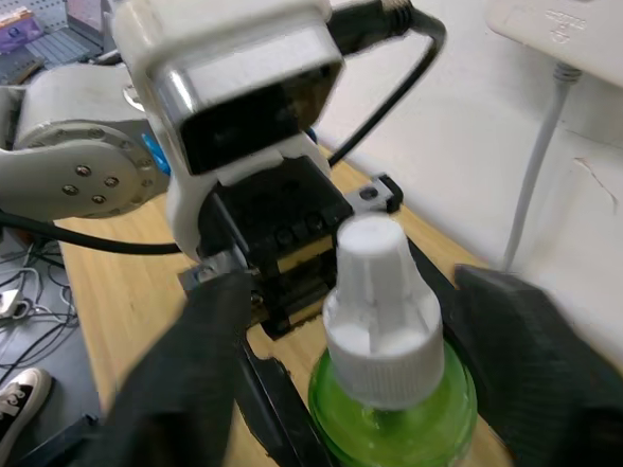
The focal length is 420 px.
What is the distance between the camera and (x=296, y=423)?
0.339ft

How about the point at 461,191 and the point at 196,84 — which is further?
the point at 461,191

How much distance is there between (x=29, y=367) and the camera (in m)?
1.082

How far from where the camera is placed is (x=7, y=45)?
0.980 meters

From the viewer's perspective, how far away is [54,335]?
1143mm

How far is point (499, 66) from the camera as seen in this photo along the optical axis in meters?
0.234

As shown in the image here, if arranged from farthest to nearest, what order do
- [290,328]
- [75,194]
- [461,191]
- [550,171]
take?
[461,191]
[550,171]
[75,194]
[290,328]

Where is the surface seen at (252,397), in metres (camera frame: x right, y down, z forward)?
(-0.016, 0.044, 0.110)

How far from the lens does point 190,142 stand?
0.311 ft

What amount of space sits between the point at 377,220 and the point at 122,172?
13.3cm

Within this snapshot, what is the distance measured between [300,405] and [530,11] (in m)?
0.186

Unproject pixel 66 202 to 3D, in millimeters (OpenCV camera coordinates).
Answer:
(-106, -13, 179)

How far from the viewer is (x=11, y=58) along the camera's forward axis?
3.037 feet

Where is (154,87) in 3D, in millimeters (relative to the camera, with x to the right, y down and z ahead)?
(-33, -31, 87)

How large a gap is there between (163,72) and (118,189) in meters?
0.115

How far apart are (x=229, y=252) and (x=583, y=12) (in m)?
0.164

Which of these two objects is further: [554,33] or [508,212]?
[508,212]

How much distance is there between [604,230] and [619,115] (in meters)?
0.069

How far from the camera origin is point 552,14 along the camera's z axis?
0.169m

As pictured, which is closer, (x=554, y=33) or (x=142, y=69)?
(x=142, y=69)

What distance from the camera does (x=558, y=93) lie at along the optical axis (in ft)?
0.653

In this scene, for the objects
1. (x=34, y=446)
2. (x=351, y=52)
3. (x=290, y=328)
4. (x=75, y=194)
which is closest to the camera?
(x=351, y=52)

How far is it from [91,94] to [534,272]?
0.292 m
